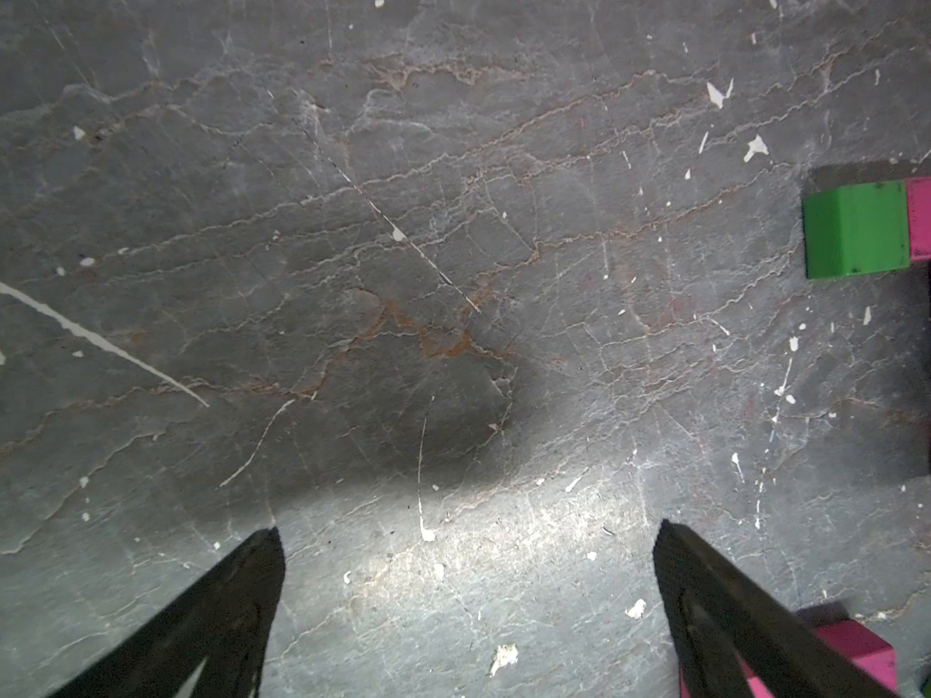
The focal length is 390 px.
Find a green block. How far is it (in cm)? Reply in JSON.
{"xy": [857, 219], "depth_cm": 14.0}
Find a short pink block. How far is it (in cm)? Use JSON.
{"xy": [845, 636], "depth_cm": 15.4}
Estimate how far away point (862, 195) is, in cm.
14.0
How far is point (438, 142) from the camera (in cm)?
13.0
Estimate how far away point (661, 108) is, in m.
0.143
